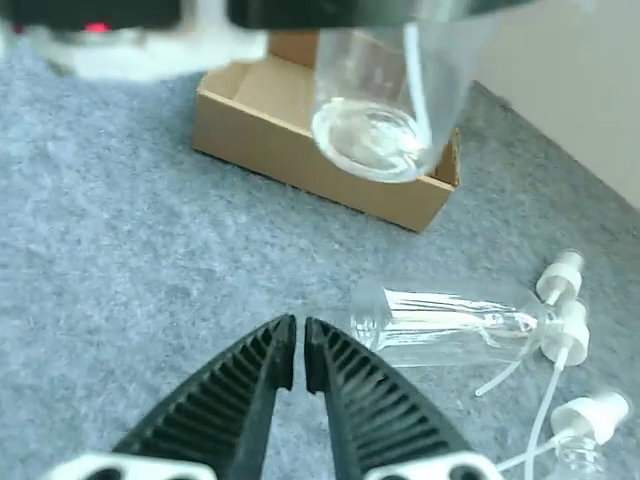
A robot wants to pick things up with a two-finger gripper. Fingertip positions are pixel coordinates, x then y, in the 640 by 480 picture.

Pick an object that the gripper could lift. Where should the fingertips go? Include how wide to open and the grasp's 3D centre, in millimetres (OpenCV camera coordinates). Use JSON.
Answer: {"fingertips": [[525, 300], [590, 338]], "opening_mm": 43, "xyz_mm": [135, 47, 269]}

